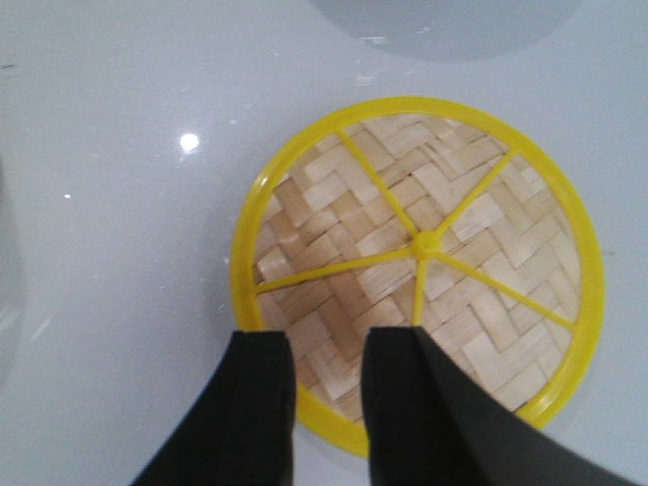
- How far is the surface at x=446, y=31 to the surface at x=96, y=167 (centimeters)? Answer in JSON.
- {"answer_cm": 26.6}
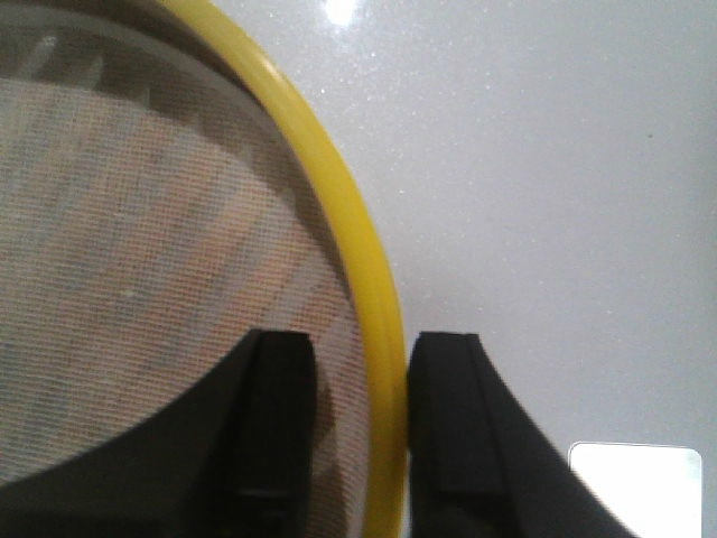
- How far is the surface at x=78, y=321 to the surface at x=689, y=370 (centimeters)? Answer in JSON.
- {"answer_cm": 17.3}
